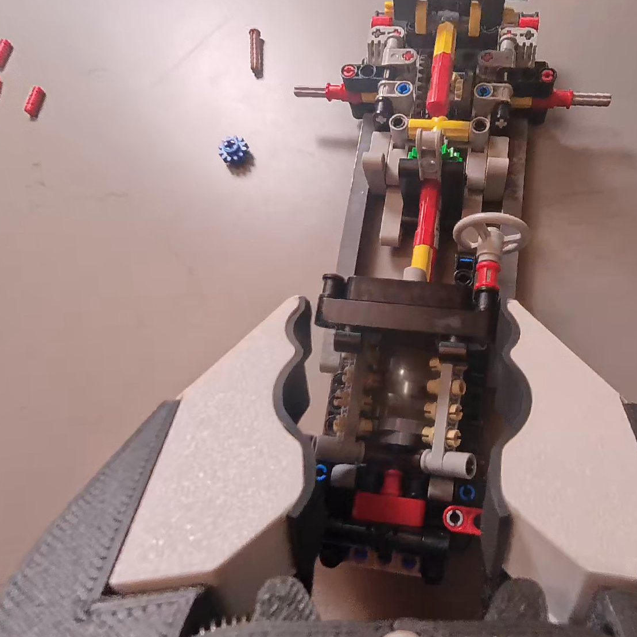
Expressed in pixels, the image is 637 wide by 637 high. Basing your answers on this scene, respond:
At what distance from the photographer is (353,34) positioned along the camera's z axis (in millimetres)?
242

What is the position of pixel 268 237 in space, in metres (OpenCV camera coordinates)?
(-0.018, -0.036, 0.218)

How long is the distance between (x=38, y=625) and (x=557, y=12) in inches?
11.16

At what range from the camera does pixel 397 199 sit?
0.600ft

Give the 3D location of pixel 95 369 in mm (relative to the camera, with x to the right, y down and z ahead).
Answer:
(-91, 23, 220)

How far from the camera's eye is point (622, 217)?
17.4 centimetres

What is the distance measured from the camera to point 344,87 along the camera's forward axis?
0.658 feet

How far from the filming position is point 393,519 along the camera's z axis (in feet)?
0.44

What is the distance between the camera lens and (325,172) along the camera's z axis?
221 millimetres

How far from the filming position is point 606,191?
0.18m

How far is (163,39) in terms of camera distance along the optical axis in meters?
0.27
